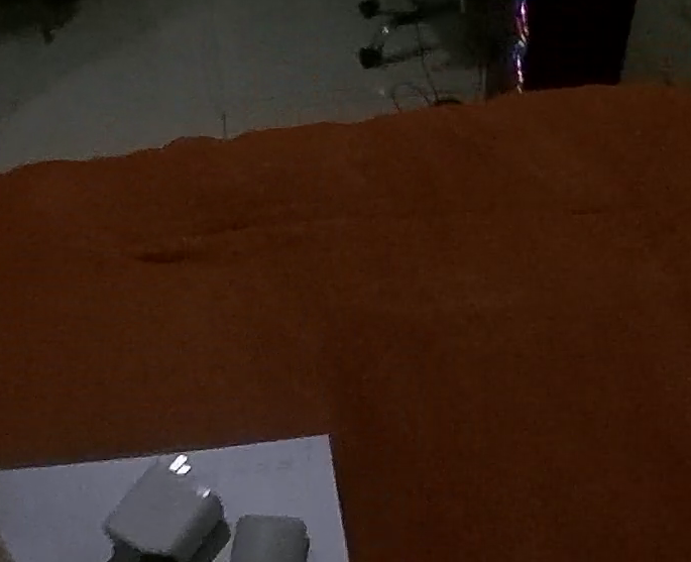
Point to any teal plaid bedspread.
This photo doesn't show any teal plaid bedspread.
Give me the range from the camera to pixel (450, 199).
28.3 inches
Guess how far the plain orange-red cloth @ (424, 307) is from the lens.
24.2 inches
